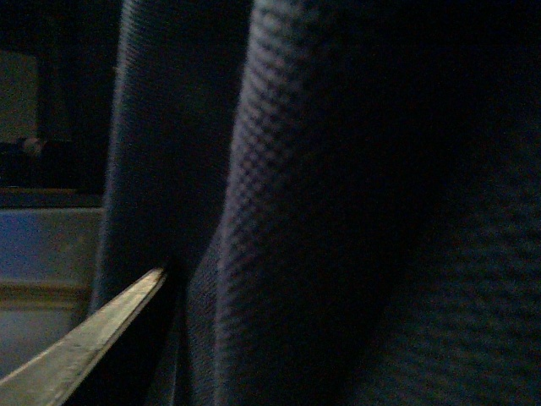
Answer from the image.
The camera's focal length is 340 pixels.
Tell me how far into the scene the spot at <173, 215> sits, measured from the camera. Report lengths in centimeters. -> 9.0 cm
what is distance of the spot at <183, 189> to the camera
Report lengths in centimeters. -> 8.7 cm
The spot at <120, 311> and the spot at <177, 317>: which of them is farther from the lens? -> the spot at <177, 317>
Distance from the spot at <112, 260> to the spot at <183, 189>? Report lengths in centimeters. -> 3.0 cm
